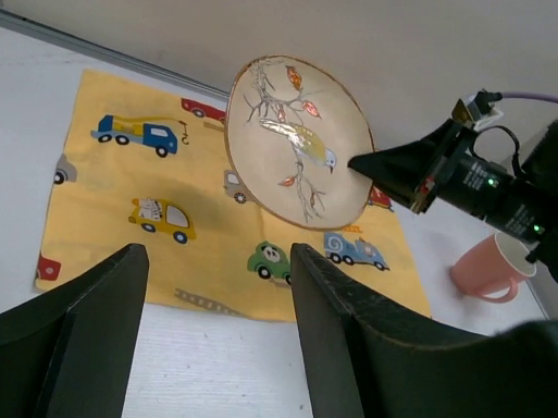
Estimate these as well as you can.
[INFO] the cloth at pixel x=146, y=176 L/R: left
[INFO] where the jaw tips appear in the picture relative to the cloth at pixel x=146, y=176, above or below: below
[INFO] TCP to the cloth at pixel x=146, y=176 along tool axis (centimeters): 29.9
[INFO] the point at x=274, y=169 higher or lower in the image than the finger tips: higher
